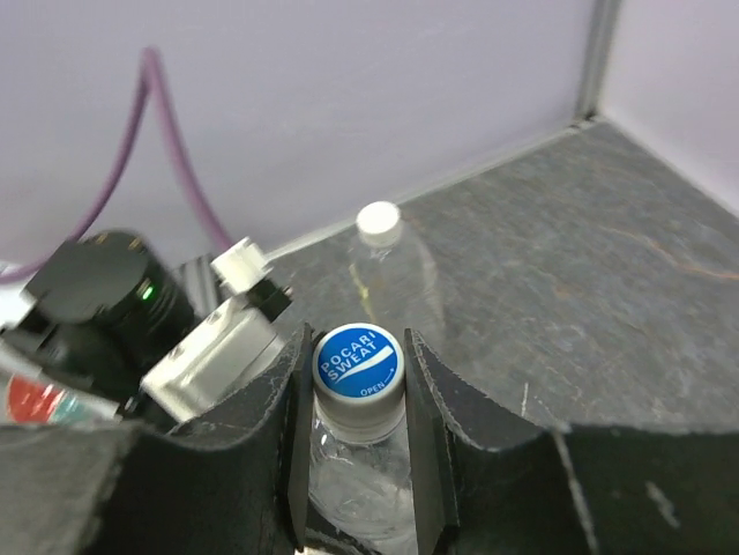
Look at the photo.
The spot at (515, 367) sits 54.2cm from the camera.
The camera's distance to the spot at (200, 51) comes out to 54.1cm.
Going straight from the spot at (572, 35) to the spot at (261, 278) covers 74.0cm.
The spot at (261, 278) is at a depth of 18.9cm.
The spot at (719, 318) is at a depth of 52.5cm.
